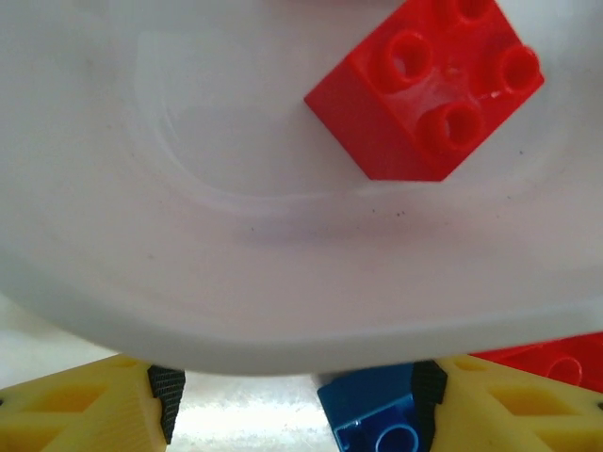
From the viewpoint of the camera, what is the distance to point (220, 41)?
101 mm

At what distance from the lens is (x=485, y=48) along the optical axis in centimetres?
7.5

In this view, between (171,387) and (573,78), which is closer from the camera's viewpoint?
(171,387)

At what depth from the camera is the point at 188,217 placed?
0.353 ft

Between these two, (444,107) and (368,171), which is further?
(368,171)

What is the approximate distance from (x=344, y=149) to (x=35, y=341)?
0.106m

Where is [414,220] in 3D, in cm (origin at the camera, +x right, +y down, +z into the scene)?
(3.8, -0.3, 11.9)

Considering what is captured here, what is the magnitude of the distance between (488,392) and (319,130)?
78 millimetres

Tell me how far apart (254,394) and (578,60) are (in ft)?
0.500

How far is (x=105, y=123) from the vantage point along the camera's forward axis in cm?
10.0

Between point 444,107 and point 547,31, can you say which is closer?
point 444,107

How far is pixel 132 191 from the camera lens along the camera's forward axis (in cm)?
10.4

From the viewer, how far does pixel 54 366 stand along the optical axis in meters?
0.107

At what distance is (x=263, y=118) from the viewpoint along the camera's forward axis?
0.105 metres

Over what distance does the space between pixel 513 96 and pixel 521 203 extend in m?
0.060

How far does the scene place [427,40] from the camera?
7.3 centimetres

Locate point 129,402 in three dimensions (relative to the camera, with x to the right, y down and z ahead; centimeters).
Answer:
(-3.0, 3.1, 6.6)
